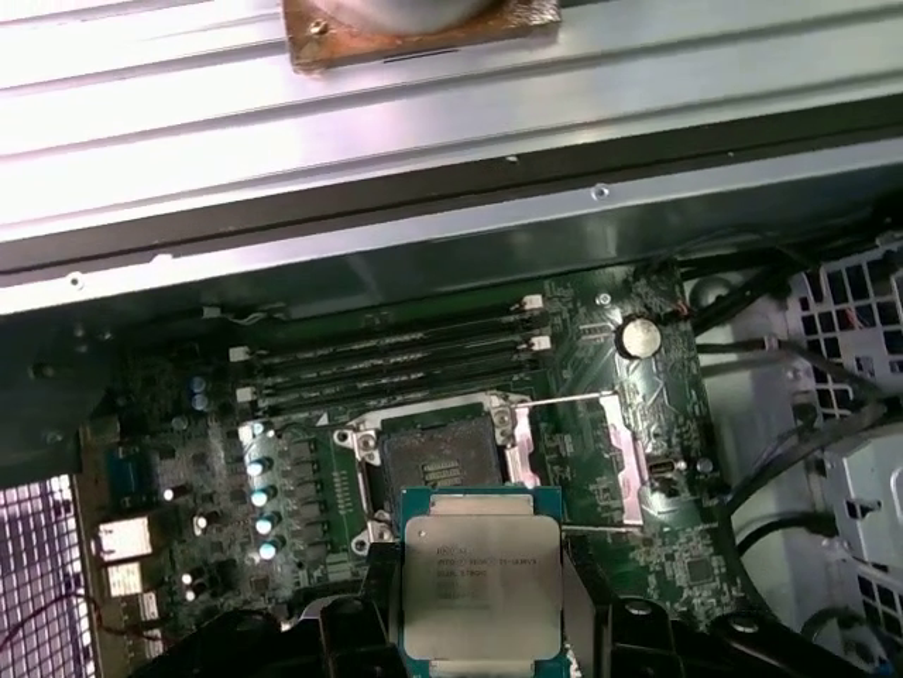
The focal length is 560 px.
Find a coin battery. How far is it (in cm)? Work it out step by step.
Location: (642, 335)
Edges: (614, 336), (661, 336)
Apparent size = 661 - 614 = 47 px
Actual size ≈ 2.4 cm
Distance from the camera = focal length * actual size / apparent size = 560 * 2.4 / 47 = 28.6 cm
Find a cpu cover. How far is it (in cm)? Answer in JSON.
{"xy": [579, 454], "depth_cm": 28.9}
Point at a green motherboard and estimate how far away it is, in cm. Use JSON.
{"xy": [212, 411], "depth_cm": 28.8}
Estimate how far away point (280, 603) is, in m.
0.281
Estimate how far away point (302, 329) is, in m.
0.290
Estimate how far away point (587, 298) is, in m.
0.296
